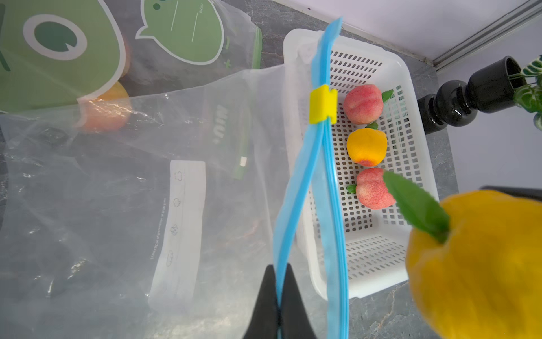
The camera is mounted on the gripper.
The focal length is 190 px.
(1) Work out whether the basket at x=367, y=288 or the surface at x=419, y=182 is the more distant one.
Solution: The surface at x=419, y=182
(2) Say the depth of the green-printed bag at x=58, y=44. Give it in inches.
Solution: 7.6 inches
(3) Tell me the distance from the viewpoint to the surface at x=287, y=279. Give it in inches.
Solution: 3.2 inches
(4) What's the camera depth reading for the surface at x=295, y=191, in inches?
Solution: 2.8 inches
(5) Is the surface at x=433, y=81 further back in the scene than the surface at x=222, y=178?
Solution: Yes
(6) How far from the camera would you say the surface at x=257, y=327 is, in inches?
Solution: 2.4 inches
(7) Find the depth of the surface at x=437, y=115. Give it in inches.
Solution: 17.8 inches
